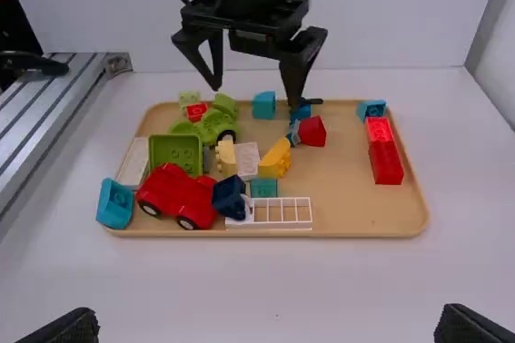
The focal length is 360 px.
If the gripper visits the red car and then comes home, is the outward part of the trip rightward as seen from the wrist camera?
Answer:
no
If this image were rotated a full 360 degrees, on which side of the yellow block at (275,163) would the red car be, right or left?
Answer:
left
